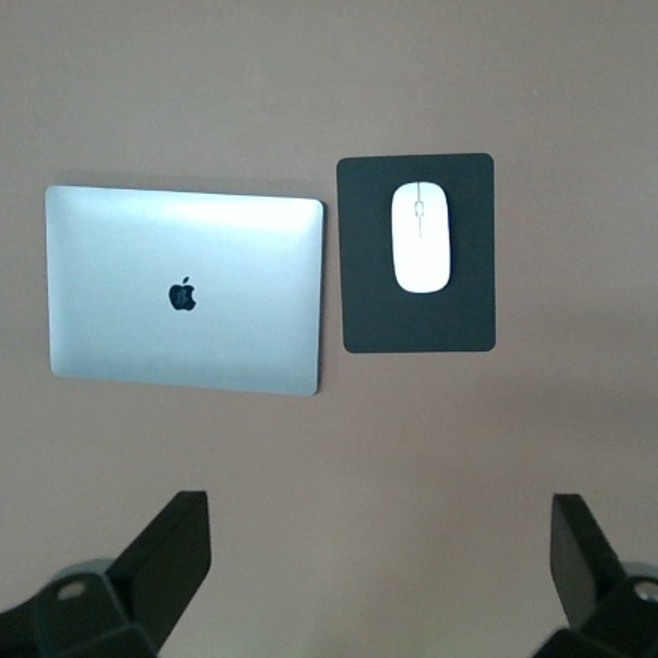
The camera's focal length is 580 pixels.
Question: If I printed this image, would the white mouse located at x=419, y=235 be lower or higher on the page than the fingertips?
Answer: Higher.

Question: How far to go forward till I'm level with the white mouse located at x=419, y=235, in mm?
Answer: About 439 mm.

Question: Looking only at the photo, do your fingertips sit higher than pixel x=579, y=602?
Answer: Yes.

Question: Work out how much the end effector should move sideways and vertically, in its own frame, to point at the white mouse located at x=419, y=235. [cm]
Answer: Right 1.3 cm; up 9.4 cm.

